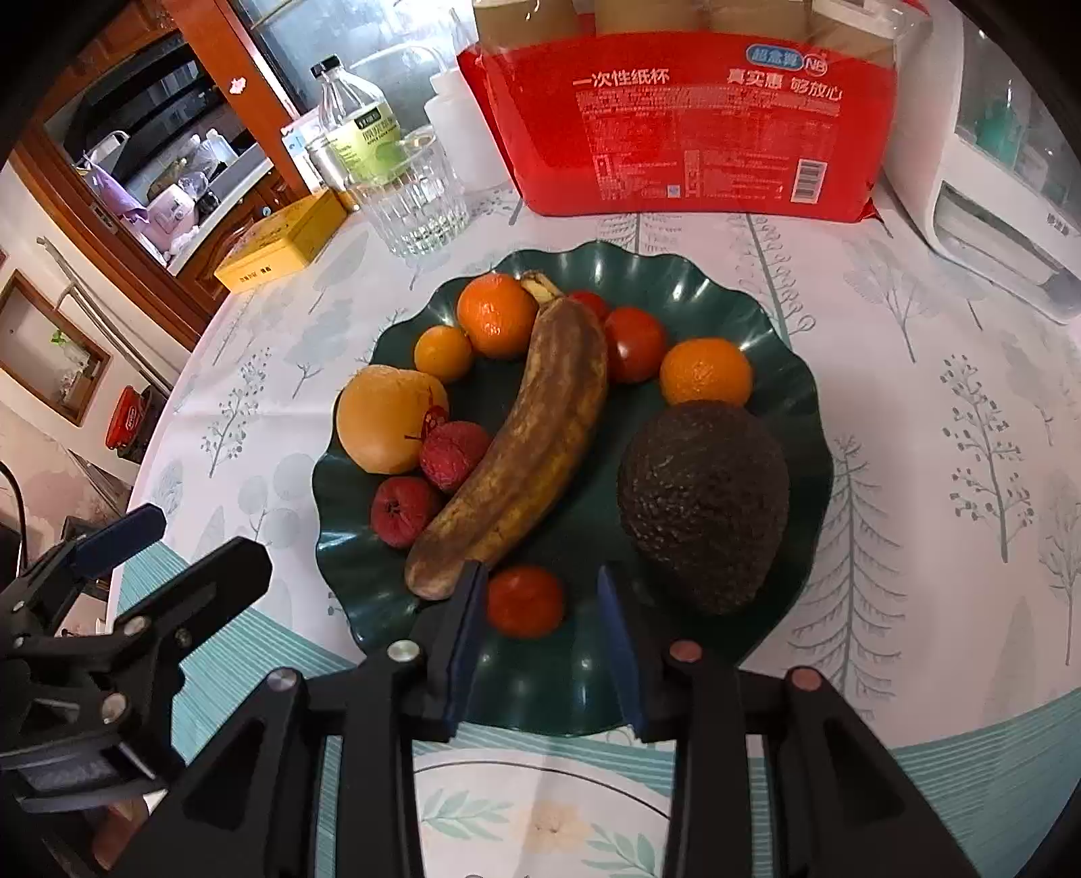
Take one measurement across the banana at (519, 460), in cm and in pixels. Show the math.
True size ≈ 3.3 cm
Edge pixels: (490, 445), (566, 486)
Size in the image = √((566 − 490)² + (486 − 445)²) = 86 px
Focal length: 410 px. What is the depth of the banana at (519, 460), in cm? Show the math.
Distance = focal length × true size / size in the image = 410 × 3.3 / 86 = 15.7 cm
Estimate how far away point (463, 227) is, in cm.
30.2
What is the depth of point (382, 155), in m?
0.317
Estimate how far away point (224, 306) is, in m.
0.413
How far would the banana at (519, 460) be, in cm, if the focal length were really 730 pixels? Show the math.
Distance = focal length × true size / size in the image = 730 × 3.3 / 86 = 28.0 cm
